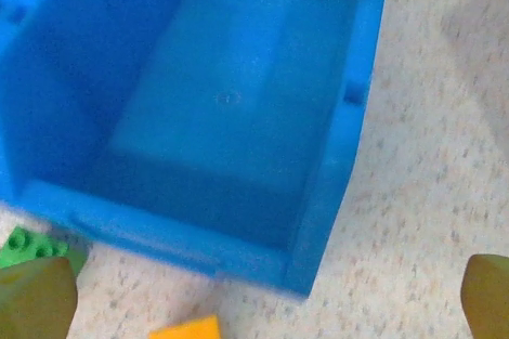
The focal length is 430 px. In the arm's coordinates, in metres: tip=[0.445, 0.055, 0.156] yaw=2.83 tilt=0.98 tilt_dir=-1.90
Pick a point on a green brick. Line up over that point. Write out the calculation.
Green brick: pixel (25, 245)
Where the gripper would land: (260, 326)
Error right in the picture ~ -0.118 m
Error up in the picture ~ 0.036 m
Picture right, in the arm's axes = (cos(yaw), sin(yaw)) = (cos(2.83), sin(2.83)) = (-0.952, 0.307)
Picture up, in the arm's axes = (-sin(yaw), cos(yaw)) = (-0.307, -0.952)
Move = error right * picture right + error up * picture up = -0.118 * (-0.952, 0.307) + 0.036 * (-0.307, -0.952) = (0.101, -0.070) m
New position = tip + move = (0.445, 0.055) + (0.101, -0.070) = (0.546, -0.015) m
Length of the move = sqrt(0.101**2 + (-0.070)**2) = 0.123 m
Lined up before moving (within 0.02 m)? 0.123 >= 0.02, so no
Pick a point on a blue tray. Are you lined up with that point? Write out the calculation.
Blue tray: pixel (157, 77)
Where the gripper would land: (260, 326)
Error right in the picture ~ -0.070 m
Error up in the picture ~ 0.155 m
Picture right, in the arm's axes = (cos(yaw), sin(yaw)) = (cos(2.83), sin(2.83)) = (-0.952, 0.307)
Picture up, in the arm's axes = (-sin(yaw), cos(yaw)) = (-0.307, -0.952)
Move = error right * picture right + error up * picture up = -0.070 * (-0.952, 0.307) + 0.155 * (-0.307, -0.952) = (0.019, -0.169) m
New position = tip + move = (0.445, 0.055) + (0.019, -0.169) = (0.464, -0.114) m
Length of the move = sqrt(0.019**2 + (-0.169)**2) = 0.170 m
Lined up (within 0.02 m)? 0.170 >= 0.02, so no
